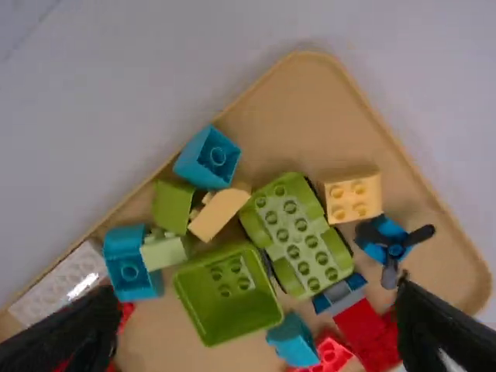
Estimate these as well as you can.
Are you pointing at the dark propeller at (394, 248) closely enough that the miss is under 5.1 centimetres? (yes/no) No
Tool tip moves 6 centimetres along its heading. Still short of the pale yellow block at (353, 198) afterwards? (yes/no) Yes
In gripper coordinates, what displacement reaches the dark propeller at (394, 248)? It's 10.5 centimetres to the right, 6.7 centimetres down and 11.4 centimetres forward in the gripper's frame.
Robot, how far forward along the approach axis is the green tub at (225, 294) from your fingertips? Roughly 10.0 centimetres ahead of the tips.
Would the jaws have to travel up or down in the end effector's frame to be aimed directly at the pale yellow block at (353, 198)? Go down.
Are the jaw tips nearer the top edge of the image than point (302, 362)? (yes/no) Yes.
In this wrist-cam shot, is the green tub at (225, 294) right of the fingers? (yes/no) No
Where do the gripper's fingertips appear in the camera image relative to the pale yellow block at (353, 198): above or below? The gripper's fingertips appear below the pale yellow block at (353, 198) in the camera image.
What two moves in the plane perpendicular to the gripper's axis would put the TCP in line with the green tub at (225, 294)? The sideways and vertical offset from the gripper's axis to the green tub at (225, 294) is 2.2 centimetres to the left and 10.0 centimetres down.
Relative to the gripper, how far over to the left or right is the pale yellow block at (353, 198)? Looks like 7.3 centimetres to the right.
